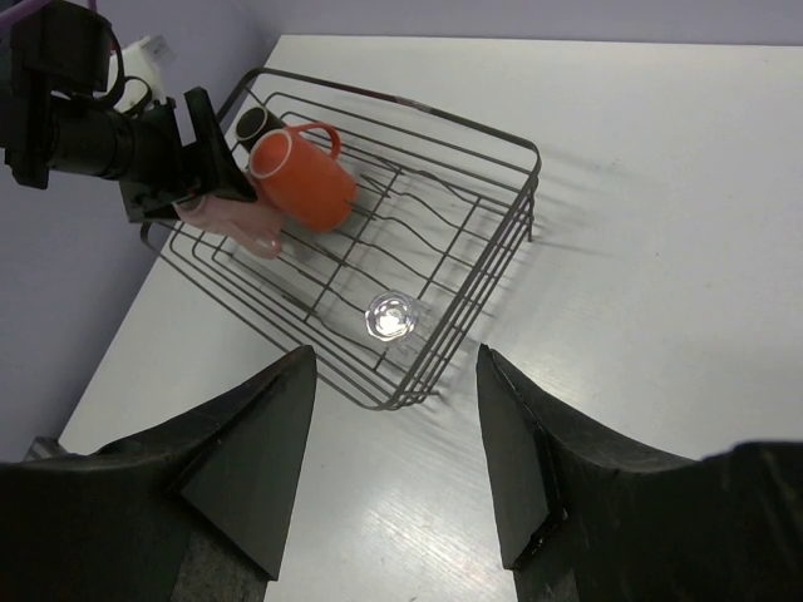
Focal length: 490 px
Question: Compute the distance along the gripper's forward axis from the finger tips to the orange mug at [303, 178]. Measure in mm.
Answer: 334 mm

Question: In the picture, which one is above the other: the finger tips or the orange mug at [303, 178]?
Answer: the orange mug at [303, 178]

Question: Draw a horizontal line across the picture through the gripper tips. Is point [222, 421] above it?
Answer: no

